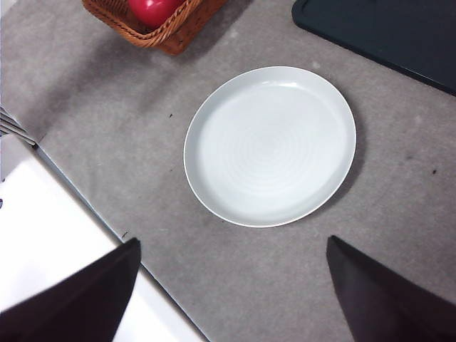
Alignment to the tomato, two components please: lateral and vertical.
Go 107 millimeters to the left and 110 millimeters up.
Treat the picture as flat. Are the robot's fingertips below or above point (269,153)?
In the picture, the robot's fingertips are below point (269,153).
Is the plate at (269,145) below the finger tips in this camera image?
No.
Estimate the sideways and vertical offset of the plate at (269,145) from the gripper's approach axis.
The in-plane displacement from the gripper axis to the plate at (269,145) amounts to 39 millimeters to the right and 31 millimeters down.
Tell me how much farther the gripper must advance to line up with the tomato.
I'd say 370 millimeters.
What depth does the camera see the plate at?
Estimated at 354 millimeters.
